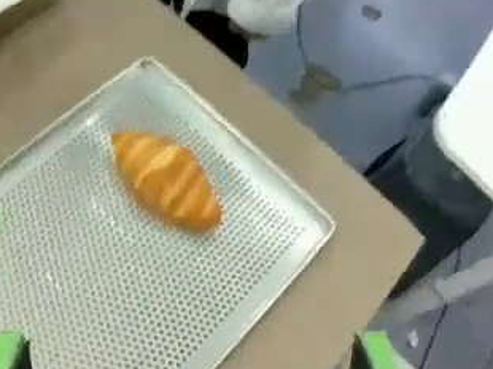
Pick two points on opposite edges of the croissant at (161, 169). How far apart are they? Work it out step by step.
Physical size ≈ 12.4 cm
Endpoints: (137, 132), (200, 231)
Size in pixels = √((200 - 137)² + (231 - 132)²) = 117 px
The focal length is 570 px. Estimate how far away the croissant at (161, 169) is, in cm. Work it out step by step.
Distance = focal length · physical size / size in pixels = 570 · 12.4 / 117 = 60.4 cm
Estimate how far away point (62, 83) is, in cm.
65.7
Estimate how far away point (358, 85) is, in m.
1.948
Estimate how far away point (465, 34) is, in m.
2.209
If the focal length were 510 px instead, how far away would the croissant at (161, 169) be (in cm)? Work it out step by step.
Distance = focal length · physical size / size in pixels = 510 · 12.4 / 117 = 54.1 cm
